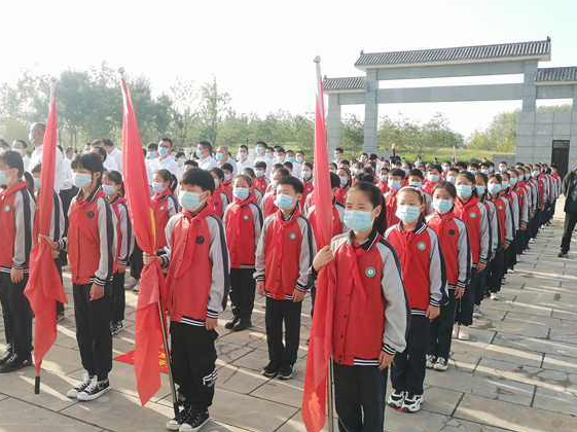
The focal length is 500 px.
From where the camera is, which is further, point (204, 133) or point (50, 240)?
point (204, 133)

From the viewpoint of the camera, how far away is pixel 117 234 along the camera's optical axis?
437 cm

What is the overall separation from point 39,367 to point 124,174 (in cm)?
173

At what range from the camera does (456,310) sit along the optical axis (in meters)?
4.88

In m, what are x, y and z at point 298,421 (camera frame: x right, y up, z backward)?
(0.07, -1.47, -3.64)

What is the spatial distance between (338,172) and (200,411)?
5.71 metres

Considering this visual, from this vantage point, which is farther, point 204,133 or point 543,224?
point 204,133

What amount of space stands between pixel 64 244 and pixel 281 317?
2046mm

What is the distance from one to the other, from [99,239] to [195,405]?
1511 millimetres

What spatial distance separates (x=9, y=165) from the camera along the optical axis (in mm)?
4405

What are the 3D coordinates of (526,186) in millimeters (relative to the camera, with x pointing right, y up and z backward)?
(4813, 600, -10283)

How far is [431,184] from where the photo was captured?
9.26 meters

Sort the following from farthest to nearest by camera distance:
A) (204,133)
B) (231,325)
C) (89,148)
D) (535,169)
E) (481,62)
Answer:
(204,133)
(481,62)
(535,169)
(89,148)
(231,325)

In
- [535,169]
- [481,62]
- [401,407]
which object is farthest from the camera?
[481,62]

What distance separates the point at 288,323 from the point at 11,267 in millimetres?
2502

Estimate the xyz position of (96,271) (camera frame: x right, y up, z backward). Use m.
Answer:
(-1.53, -0.44, -3.93)

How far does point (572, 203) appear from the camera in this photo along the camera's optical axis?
10.00 m

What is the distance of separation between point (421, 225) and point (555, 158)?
23.2 metres

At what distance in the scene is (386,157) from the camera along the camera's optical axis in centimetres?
2538

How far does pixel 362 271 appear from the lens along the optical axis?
290cm

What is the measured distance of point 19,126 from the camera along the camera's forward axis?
2821 cm

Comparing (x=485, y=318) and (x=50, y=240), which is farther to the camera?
(x=485, y=318)

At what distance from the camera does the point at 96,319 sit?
392cm
